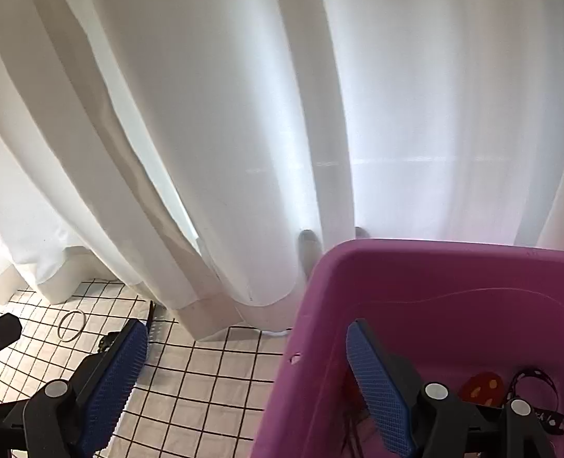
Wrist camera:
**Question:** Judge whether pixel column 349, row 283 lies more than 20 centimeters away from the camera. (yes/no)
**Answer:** Yes

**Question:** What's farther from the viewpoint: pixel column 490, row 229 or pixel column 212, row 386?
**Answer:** Pixel column 212, row 386

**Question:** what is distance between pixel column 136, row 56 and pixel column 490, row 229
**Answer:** 33.5 centimeters

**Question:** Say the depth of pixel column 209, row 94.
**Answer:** 23.0 centimeters

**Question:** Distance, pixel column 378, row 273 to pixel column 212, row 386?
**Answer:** 26.0 centimeters

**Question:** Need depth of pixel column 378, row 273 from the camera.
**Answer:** 26.1 centimeters

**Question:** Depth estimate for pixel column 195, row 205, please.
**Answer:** 28.3 centimeters

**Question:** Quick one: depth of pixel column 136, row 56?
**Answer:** 19.6 centimeters

